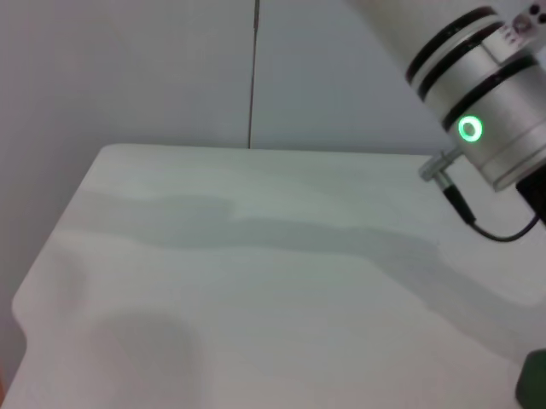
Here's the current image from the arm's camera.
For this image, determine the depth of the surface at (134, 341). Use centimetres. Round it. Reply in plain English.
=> Roughly 39 centimetres from the viewpoint.
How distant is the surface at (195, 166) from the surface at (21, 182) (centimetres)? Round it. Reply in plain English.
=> They're about 23 centimetres apart.
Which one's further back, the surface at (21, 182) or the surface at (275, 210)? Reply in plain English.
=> Looks like the surface at (21, 182).
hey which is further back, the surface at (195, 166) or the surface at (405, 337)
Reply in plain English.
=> The surface at (195, 166) is the farther one.
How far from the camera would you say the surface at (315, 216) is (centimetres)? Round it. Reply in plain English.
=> I'd estimate 57 centimetres.
